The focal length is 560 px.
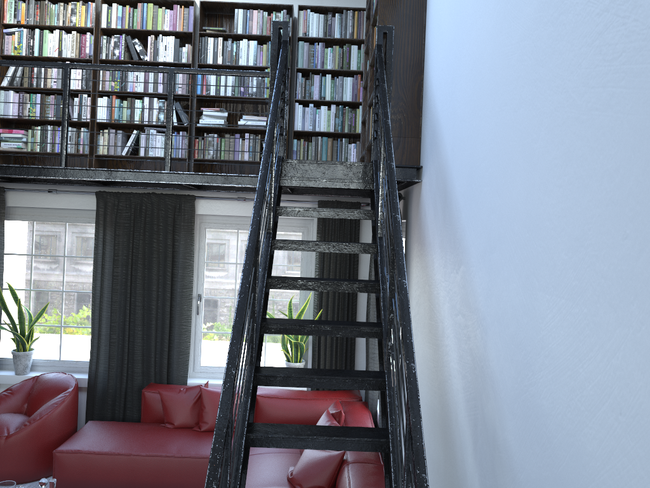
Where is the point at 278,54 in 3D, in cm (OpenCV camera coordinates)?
(-29, -102, 344)

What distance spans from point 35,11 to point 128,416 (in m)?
3.84

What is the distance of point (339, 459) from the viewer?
3.75m

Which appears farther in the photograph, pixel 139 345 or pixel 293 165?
pixel 139 345

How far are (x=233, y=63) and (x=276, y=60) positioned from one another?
1944mm

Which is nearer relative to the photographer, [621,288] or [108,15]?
[621,288]

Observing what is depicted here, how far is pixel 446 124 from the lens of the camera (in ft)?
8.91

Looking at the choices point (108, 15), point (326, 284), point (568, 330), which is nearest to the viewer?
point (568, 330)

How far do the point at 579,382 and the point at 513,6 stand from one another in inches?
46.4

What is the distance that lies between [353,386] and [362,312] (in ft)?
10.3

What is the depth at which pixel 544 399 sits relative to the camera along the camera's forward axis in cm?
142

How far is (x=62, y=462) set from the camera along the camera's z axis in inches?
169

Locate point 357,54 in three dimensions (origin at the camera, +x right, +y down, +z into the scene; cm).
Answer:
(30, -153, 517)

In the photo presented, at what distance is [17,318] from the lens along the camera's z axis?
18.1 feet

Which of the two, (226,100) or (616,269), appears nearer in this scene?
(616,269)

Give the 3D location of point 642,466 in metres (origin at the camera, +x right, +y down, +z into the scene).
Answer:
(0.56, 0.43, 0.99)

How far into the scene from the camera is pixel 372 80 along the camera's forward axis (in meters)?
3.95

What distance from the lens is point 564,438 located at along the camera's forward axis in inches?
51.3

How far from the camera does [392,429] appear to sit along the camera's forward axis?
81.6 inches

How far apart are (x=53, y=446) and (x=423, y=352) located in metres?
3.34

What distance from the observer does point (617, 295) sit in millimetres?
1099

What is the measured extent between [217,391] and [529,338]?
12.5ft

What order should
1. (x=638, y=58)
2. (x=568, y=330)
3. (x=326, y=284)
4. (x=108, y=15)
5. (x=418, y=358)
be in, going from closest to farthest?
(x=638, y=58) → (x=568, y=330) → (x=326, y=284) → (x=418, y=358) → (x=108, y=15)
